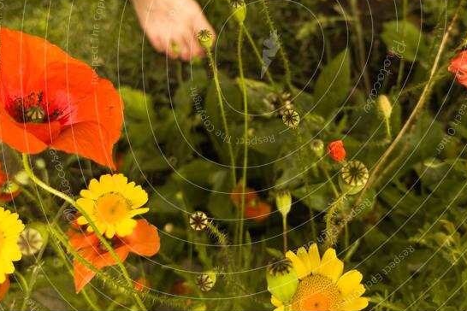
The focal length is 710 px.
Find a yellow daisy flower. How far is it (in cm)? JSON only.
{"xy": [322, 284], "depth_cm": 34.4}
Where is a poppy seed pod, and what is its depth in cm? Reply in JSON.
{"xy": [281, 280], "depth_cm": 29.7}
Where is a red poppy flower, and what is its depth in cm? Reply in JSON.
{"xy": [49, 100], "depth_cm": 35.5}
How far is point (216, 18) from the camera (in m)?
0.502
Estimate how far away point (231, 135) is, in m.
0.414
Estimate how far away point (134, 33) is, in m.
0.506
